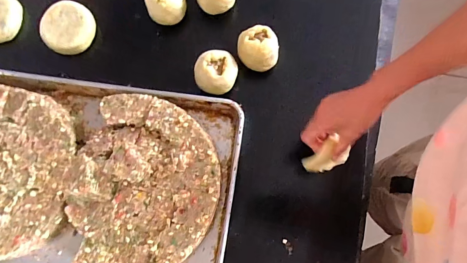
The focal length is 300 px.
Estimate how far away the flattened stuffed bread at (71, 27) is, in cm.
59.7
